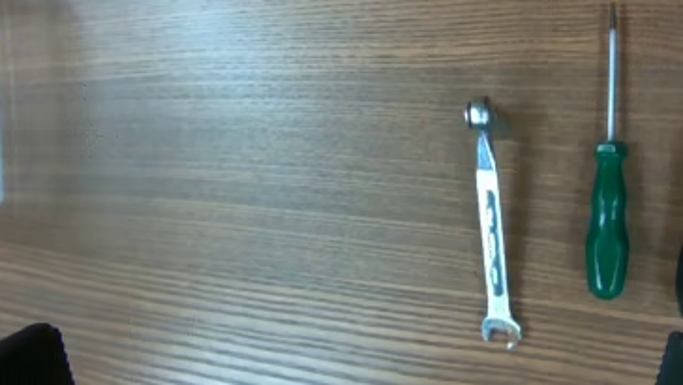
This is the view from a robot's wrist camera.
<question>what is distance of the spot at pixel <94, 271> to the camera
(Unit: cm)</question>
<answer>43.1</answer>
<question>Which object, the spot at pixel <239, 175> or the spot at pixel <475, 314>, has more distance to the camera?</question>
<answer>spot at pixel <239, 175></answer>
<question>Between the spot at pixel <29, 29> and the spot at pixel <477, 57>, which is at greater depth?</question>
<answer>spot at pixel <29, 29></answer>
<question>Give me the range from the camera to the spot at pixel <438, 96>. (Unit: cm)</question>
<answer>31.8</answer>
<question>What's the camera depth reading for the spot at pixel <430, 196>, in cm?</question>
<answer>32.6</answer>
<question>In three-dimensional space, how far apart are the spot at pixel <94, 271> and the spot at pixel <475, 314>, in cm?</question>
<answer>26.3</answer>
